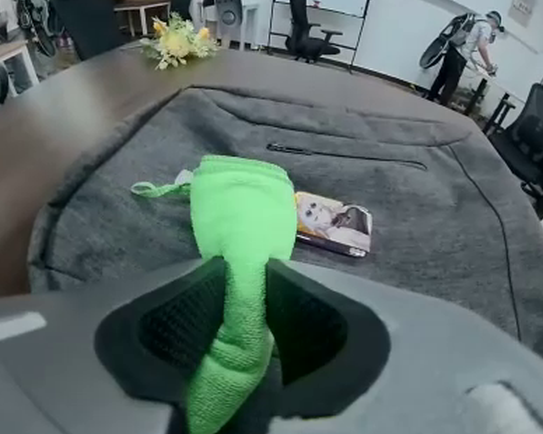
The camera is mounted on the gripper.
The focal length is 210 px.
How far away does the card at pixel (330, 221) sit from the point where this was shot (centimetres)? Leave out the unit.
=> 17
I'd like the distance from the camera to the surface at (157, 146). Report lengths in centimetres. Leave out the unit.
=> 18
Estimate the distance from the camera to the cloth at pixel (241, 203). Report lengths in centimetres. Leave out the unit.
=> 11
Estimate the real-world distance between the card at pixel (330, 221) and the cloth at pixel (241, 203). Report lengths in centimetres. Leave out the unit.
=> 9
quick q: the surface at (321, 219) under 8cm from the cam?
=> nope
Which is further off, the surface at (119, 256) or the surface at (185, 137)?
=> surface at (185, 137)
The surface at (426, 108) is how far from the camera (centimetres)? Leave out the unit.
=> 43
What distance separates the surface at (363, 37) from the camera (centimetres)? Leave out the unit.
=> 211
